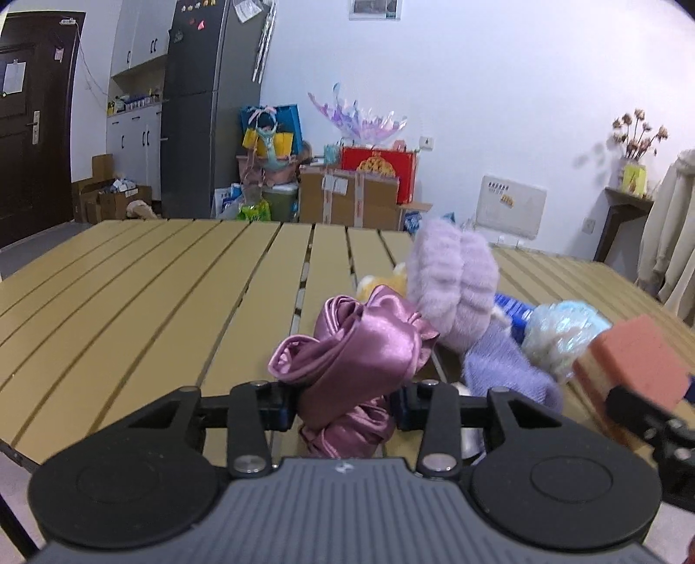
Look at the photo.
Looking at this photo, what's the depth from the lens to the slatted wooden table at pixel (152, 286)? 31.8 centimeters
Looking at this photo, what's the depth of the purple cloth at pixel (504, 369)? 18.3 centimeters
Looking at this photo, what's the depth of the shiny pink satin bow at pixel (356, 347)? 10.6 centimeters
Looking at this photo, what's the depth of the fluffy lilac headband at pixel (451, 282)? 20.6 centimeters
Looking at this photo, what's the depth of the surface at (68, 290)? 28.2 centimeters
